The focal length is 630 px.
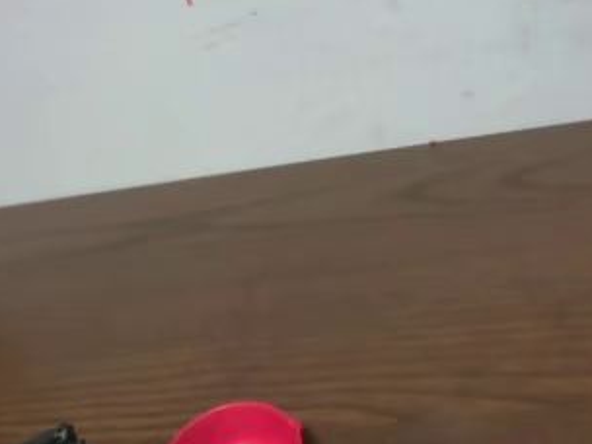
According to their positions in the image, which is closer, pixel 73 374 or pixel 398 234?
pixel 73 374

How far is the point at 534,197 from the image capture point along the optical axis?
467mm

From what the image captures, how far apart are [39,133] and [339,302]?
39.0 cm

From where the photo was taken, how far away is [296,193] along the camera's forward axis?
0.578 metres

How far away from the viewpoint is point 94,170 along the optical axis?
0.670 meters

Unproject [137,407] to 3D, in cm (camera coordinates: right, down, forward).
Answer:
(-8.9, 10.6, 37.5)

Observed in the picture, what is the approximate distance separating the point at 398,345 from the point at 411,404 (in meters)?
0.047

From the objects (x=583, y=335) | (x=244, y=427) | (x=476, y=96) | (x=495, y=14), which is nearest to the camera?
(x=244, y=427)

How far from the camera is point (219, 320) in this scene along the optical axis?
434mm

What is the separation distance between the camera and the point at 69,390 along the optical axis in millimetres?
409

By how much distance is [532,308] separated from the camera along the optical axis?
35.5 centimetres

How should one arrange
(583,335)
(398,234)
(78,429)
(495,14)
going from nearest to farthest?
(583,335)
(78,429)
(398,234)
(495,14)

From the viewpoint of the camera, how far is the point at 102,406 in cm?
38.6

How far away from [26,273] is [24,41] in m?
0.209

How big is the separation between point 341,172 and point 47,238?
276mm

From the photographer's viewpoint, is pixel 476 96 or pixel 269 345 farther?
pixel 476 96

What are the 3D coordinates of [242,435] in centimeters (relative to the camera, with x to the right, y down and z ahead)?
(-2.4, 10.1, 30.4)

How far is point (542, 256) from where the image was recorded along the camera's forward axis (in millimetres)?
397

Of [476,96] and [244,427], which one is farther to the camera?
[476,96]

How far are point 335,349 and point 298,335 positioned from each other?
0.101 ft

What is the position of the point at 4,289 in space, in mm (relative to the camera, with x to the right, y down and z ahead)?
(-231, 55, 553)

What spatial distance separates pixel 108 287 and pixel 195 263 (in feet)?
0.222

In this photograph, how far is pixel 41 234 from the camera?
63.4cm
